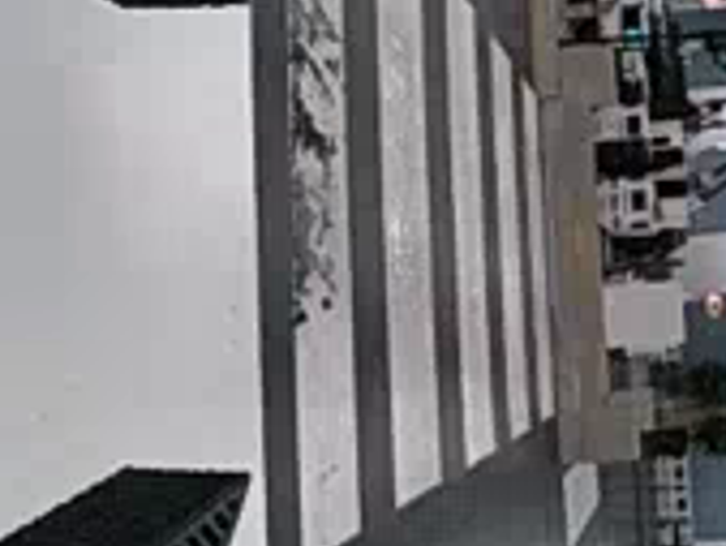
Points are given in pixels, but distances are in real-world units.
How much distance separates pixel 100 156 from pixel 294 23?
7.310 ft

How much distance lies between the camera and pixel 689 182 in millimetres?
10142

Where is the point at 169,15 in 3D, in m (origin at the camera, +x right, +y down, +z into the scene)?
(-0.111, -0.154, 0.587)

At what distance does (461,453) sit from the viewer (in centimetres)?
403.5

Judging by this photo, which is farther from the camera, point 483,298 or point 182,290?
point 483,298

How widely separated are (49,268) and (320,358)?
2.227m

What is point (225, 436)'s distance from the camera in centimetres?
62.4

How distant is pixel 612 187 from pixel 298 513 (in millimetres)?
7232

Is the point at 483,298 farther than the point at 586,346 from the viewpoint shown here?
No

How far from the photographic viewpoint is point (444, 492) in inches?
146.82

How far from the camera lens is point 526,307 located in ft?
18.349

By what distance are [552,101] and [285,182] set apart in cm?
452.5

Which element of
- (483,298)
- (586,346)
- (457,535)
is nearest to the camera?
(457,535)

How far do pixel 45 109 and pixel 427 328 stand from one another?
3.204 meters

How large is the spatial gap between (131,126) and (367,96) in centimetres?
268.1

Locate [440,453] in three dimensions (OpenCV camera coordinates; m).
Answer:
(0.314, 0.707, 3.714)

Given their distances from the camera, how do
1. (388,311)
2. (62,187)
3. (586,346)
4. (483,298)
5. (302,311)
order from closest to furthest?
(62,187)
(302,311)
(388,311)
(483,298)
(586,346)

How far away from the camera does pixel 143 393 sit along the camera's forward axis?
545 millimetres

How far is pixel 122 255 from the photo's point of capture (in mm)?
534

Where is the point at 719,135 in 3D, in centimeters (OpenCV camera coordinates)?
(508.0, -197.1, 1264.7)

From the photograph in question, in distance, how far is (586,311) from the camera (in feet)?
24.206

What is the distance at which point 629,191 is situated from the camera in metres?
9.009

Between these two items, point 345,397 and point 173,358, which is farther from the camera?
point 345,397
